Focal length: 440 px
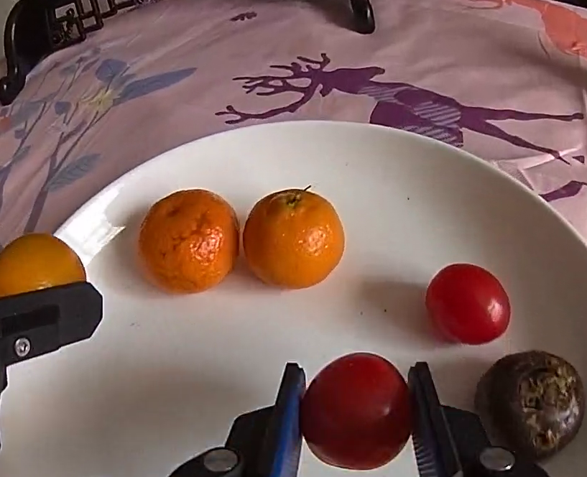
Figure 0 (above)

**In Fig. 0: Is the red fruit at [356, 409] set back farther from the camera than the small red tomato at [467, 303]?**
No

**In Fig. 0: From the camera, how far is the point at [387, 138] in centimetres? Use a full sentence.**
From the lens, the point at [387, 138] is about 20.3 cm away.

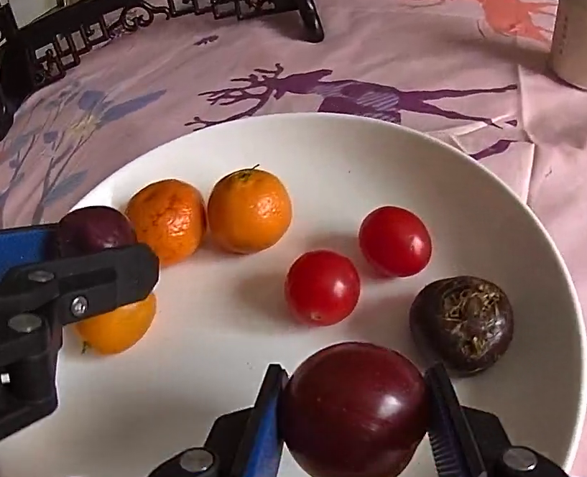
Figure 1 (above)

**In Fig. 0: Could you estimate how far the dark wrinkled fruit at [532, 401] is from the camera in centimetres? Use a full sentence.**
The depth at the dark wrinkled fruit at [532, 401] is 12.0 cm.

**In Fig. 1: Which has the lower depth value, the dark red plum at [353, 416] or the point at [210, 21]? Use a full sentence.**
Of the dark red plum at [353, 416] and the point at [210, 21], nearest the camera position is the dark red plum at [353, 416].

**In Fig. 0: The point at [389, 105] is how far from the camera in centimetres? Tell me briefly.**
The point at [389, 105] sits 26.9 cm from the camera.

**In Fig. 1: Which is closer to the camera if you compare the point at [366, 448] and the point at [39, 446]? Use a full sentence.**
Between the point at [39, 446] and the point at [366, 448], the nearer to the camera turns out to be the point at [366, 448].

